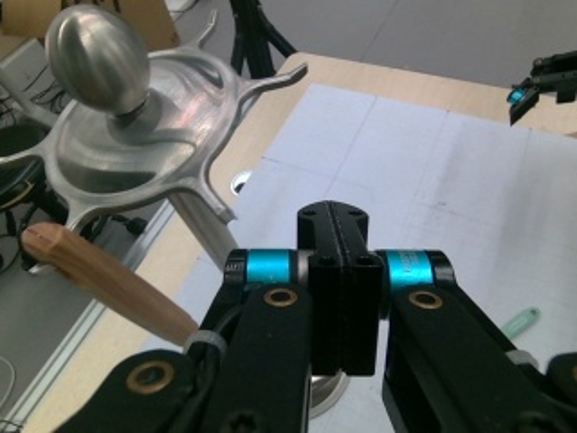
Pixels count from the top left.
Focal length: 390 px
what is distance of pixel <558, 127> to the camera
approximately 613 millimetres

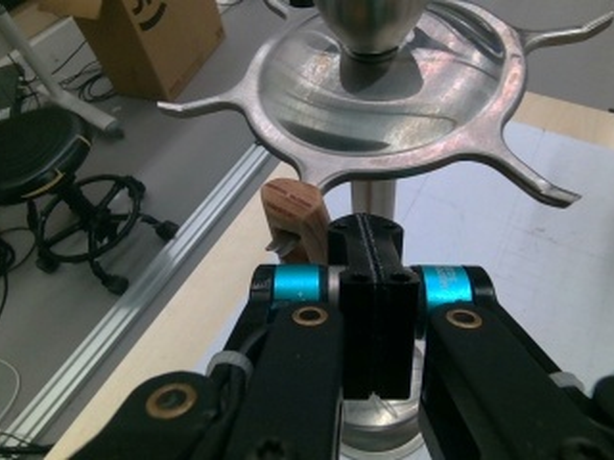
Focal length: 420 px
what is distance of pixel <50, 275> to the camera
approximately 1349 millimetres

